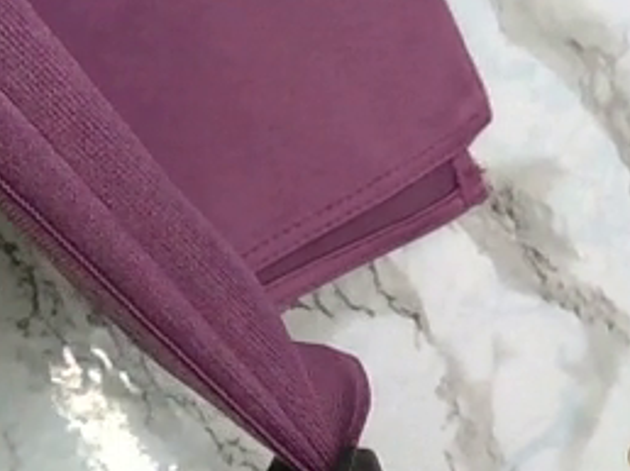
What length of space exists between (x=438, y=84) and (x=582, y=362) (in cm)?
10.7

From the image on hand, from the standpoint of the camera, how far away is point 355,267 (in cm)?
27.1

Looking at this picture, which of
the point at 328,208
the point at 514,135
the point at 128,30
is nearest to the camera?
the point at 128,30

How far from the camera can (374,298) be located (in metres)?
0.279

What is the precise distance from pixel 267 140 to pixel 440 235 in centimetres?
6.5

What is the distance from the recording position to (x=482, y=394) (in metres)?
0.296

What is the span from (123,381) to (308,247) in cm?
6.0

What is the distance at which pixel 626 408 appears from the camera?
321mm

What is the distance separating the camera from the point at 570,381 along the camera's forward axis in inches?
12.22

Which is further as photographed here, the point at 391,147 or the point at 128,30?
the point at 391,147

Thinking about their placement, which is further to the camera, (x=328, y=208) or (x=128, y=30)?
(x=328, y=208)

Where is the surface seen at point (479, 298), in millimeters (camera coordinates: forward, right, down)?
(294, 51, 20)

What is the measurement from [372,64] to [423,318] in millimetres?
75

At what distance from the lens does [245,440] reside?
26.4cm

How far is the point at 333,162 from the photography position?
26.1cm

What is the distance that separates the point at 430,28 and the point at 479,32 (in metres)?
0.024

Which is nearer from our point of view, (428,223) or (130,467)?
(130,467)

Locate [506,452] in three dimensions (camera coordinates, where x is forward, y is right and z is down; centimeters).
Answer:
(30.1, 6.2, 7.0)

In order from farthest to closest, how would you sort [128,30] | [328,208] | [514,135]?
[514,135]
[328,208]
[128,30]

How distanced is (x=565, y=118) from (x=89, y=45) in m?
0.150

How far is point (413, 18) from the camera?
271 millimetres

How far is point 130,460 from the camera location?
250 millimetres

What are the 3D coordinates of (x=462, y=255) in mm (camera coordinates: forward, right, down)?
(291, 45, 6)
